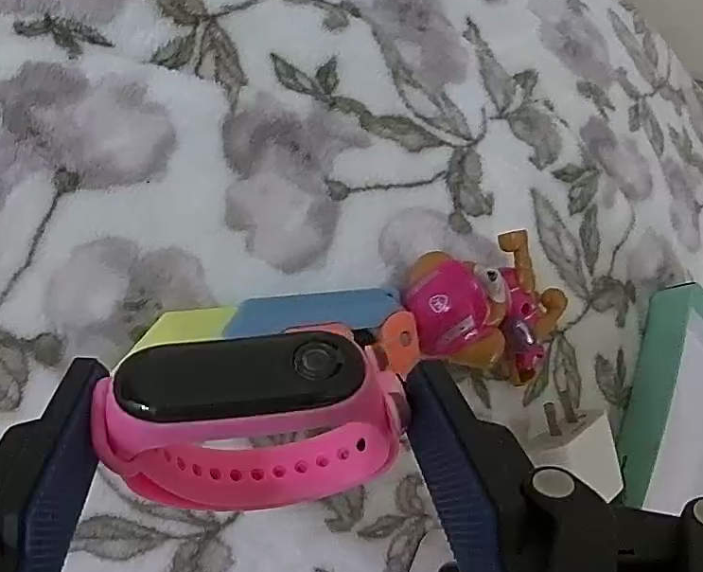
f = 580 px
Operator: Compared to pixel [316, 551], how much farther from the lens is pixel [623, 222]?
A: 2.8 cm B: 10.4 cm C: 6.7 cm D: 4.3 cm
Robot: B
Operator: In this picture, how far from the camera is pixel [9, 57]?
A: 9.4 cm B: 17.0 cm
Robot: B
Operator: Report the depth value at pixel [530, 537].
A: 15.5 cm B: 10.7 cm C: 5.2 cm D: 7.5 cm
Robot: D
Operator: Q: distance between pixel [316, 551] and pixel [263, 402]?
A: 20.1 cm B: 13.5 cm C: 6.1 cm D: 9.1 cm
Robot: B
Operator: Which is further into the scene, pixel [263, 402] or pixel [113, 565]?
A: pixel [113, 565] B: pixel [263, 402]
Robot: A
